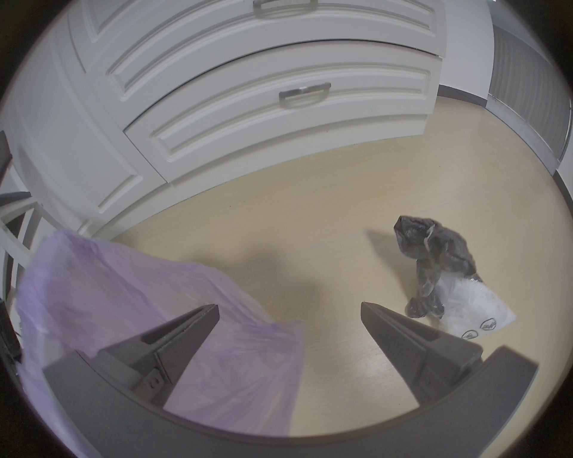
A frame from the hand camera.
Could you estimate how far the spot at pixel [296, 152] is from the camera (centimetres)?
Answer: 37.7
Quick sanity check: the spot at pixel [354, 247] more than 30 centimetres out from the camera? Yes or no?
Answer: No
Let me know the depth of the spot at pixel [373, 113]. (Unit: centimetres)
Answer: 29.6
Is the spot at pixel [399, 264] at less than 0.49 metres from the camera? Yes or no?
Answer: Yes
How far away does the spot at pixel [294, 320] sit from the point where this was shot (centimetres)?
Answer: 20.7
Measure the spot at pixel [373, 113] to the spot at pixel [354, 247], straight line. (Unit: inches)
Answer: 13.4
